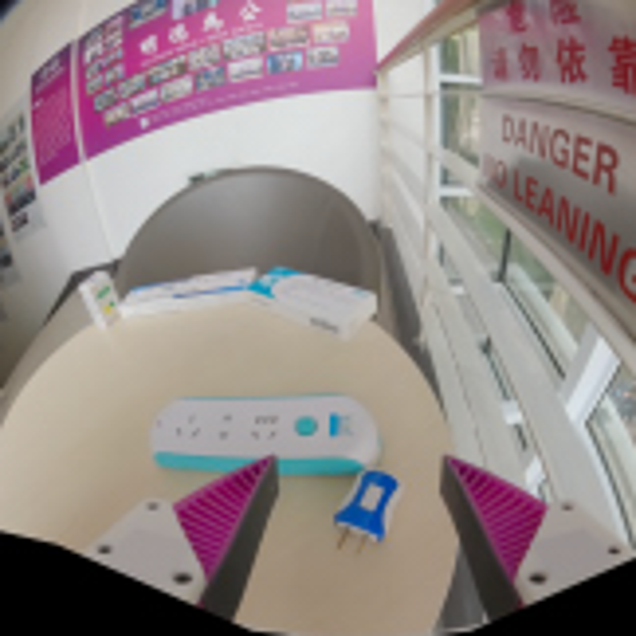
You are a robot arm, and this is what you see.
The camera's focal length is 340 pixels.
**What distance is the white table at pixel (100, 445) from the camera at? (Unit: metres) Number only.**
0.286

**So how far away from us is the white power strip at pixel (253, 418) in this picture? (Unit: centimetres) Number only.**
26.2

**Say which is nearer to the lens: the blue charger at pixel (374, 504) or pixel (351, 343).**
blue charger at pixel (374, 504)

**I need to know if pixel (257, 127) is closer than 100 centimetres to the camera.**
No

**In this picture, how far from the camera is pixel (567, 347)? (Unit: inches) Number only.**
70.8

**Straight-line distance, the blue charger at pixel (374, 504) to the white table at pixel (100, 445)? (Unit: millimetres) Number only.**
282

